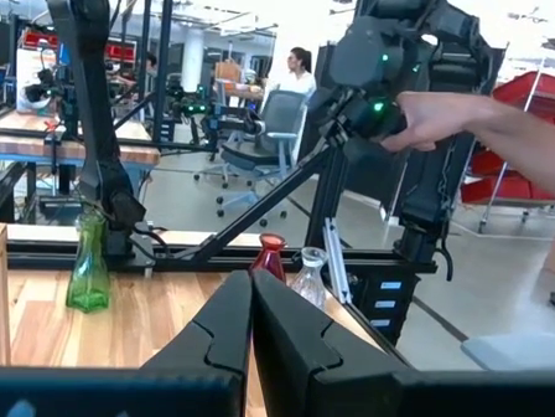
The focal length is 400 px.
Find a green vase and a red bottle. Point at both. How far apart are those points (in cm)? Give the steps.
Green vase: pixel (87, 291), depth ≈ 56.1 cm
Red bottle: pixel (269, 260), depth ≈ 62.9 cm
Offset in the image plane ≈ 26.6 cm
Depth offset = 62.9 − 56.1 = 6.8 cm
Straight-line distance = √(offset in the image plane² + depth offset²) = √(26.6² + 6.8²) = 27.5 cm
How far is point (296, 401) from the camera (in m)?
0.067
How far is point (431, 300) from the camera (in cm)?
266.9
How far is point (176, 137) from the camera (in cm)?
205.7
